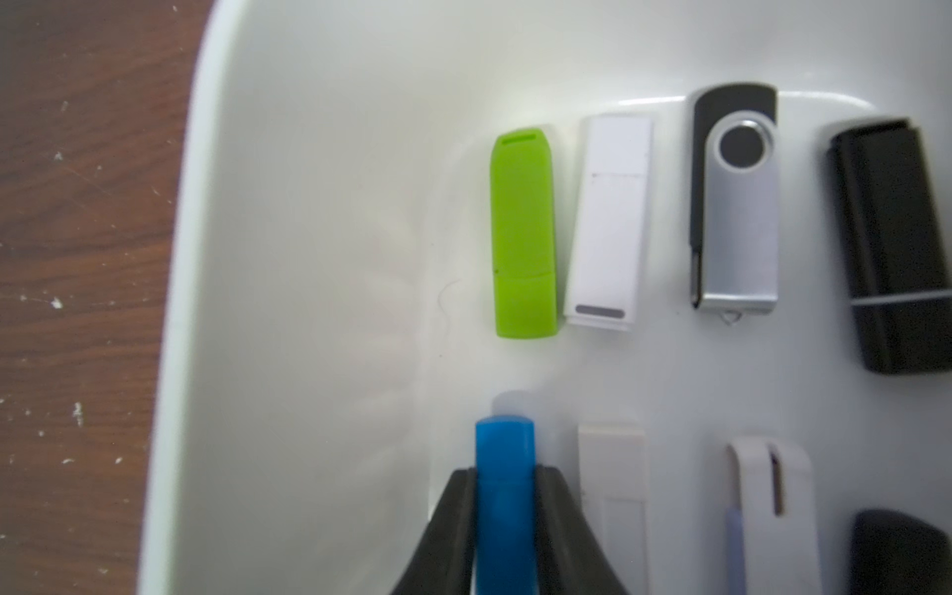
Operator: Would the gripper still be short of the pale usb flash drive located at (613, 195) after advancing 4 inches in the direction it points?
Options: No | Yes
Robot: No
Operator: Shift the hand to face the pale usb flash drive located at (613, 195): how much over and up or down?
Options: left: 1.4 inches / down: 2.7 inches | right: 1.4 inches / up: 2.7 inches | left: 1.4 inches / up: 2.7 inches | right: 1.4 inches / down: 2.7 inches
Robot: right: 1.4 inches / up: 2.7 inches
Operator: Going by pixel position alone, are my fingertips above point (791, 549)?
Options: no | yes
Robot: yes
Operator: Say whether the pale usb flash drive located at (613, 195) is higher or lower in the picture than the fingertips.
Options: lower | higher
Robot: higher
